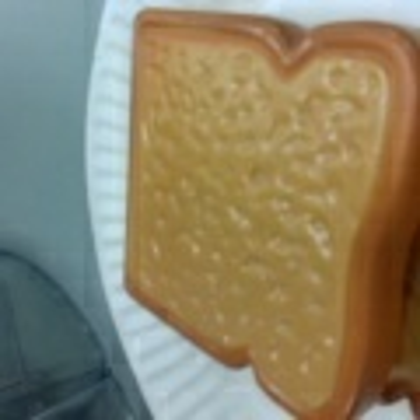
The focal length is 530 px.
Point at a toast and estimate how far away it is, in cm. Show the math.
Location: (264, 218)
Edge pixels: (273, 19), (273, 397)
Span in the image = 397 - 19 = 378 px
Real span ≈ 8.1 cm
Distance from the camera = focal length * real span / span in the image = 530 * 8.1 / 378 = 11.4 cm
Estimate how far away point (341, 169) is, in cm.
10.0
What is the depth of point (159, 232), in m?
0.14
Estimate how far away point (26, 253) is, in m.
0.29
